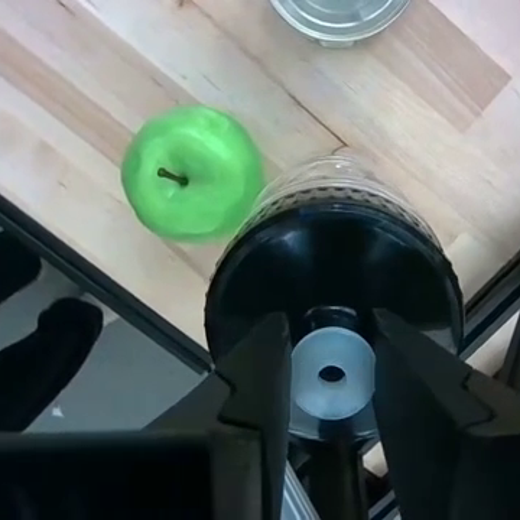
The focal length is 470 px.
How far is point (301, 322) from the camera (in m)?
0.11
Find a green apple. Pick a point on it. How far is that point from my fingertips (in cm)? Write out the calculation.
Where the fingertips would meet: pixel (339, 337), depth ≈ 10.9 cm
Green apple: pixel (191, 161), depth ≈ 24.5 cm
Forward = object depth − fingertip depth = 24.5 − 10.9 = 13.6 cm
Right of the fingertips ≈ -6.4 cm
Down from the fingertips ≈ -6.9 cm
Distance = √(forward² + right² + down²) = √(13.6² + (-6.4)² + (-6.9)²) = 16.5 cm
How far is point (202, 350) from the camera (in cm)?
35.4
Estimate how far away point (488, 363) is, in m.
0.32
